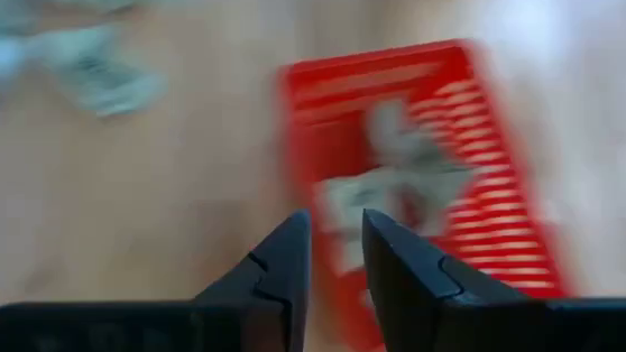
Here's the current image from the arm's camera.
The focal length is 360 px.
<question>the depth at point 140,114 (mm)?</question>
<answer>185</answer>
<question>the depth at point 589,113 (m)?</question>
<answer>0.291</answer>
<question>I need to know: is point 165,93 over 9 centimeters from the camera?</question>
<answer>yes</answer>
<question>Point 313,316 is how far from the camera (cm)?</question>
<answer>19.0</answer>
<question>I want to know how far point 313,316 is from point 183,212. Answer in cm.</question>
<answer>8.5</answer>
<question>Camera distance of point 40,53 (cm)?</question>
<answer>17.6</answer>
